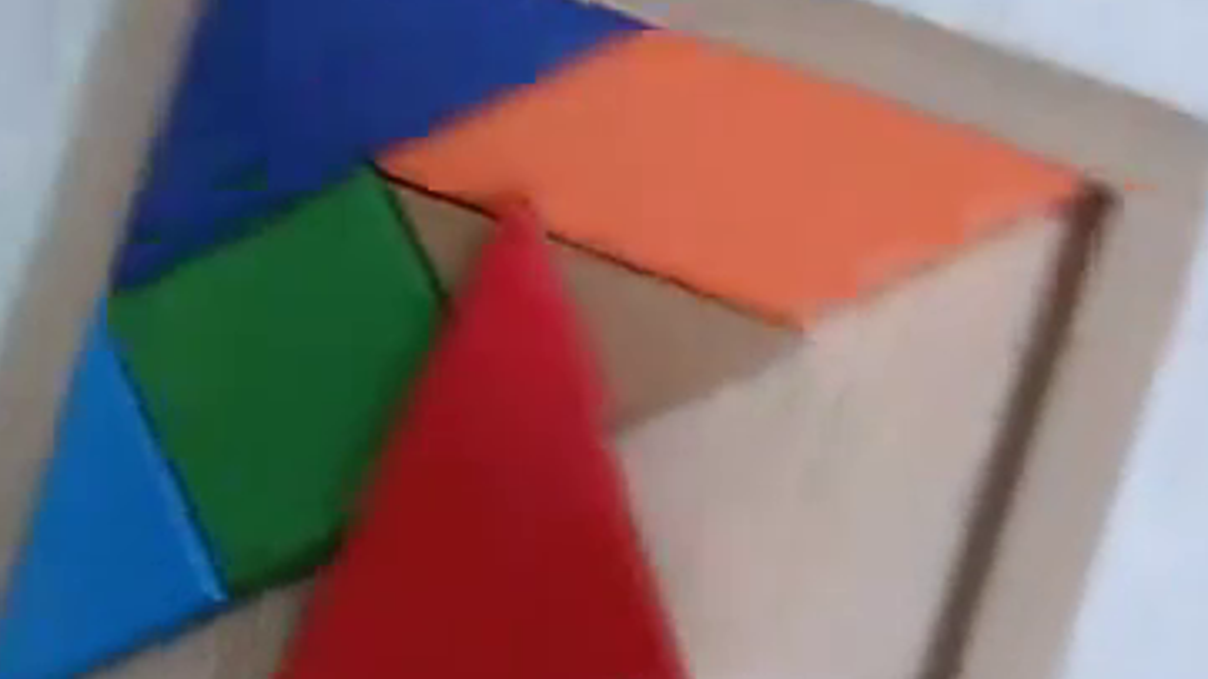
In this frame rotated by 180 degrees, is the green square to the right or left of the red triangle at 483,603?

Right.

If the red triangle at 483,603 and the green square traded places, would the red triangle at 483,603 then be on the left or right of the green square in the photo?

Left.

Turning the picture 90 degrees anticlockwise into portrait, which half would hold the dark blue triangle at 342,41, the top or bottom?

Bottom.

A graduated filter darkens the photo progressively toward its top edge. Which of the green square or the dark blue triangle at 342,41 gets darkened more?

The dark blue triangle.

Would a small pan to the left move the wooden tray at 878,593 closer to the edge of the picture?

Yes.

